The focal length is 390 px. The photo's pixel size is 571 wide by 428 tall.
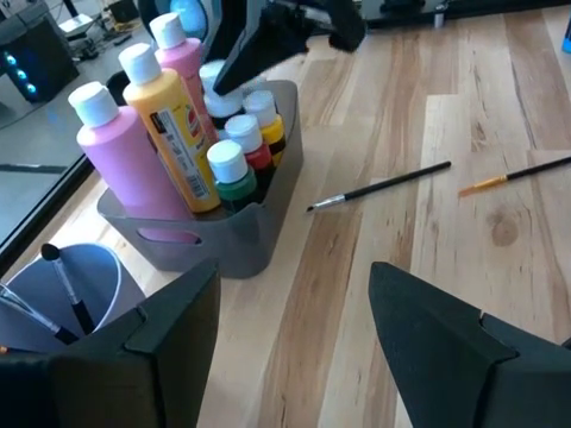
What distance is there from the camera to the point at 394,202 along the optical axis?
354 millimetres

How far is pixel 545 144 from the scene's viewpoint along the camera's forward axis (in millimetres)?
366

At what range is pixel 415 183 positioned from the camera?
365 millimetres

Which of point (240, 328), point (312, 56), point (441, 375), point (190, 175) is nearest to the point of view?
point (441, 375)

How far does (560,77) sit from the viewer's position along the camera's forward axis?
0.43m

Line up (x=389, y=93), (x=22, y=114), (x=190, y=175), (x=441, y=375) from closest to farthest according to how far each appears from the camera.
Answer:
(x=441, y=375), (x=190, y=175), (x=389, y=93), (x=22, y=114)

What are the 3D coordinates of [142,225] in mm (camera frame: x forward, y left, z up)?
(292, 111, -9)

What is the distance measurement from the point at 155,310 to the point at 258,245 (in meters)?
0.23

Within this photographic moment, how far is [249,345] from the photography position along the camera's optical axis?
28.5 cm

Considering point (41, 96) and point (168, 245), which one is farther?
point (41, 96)

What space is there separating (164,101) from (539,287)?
307 mm

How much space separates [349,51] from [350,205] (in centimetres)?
13.7

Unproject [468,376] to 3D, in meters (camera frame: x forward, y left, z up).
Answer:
(0.063, -0.029, -0.026)

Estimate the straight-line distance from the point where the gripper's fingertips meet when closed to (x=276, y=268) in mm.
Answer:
222

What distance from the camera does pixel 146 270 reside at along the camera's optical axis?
35.8 centimetres

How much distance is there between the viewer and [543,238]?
29.9 centimetres

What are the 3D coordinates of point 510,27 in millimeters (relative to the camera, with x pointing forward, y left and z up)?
(528, -297, 246)

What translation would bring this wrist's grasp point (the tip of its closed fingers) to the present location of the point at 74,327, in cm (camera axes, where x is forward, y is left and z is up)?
(11.1, 12.9, -4.8)

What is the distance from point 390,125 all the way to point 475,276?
0.21 metres

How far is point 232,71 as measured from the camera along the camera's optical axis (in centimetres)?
30.2

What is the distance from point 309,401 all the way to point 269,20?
0.27 metres

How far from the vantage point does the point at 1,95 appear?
316.2 centimetres

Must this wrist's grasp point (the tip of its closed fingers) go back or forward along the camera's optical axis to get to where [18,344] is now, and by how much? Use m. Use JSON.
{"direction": "forward", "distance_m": 0.082}

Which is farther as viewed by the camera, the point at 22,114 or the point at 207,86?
the point at 22,114

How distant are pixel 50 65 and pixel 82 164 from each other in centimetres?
336.5

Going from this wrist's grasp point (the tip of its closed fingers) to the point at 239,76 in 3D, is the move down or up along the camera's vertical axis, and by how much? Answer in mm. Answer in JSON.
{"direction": "up", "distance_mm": 130}

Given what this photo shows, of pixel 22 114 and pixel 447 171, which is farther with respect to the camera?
pixel 22 114
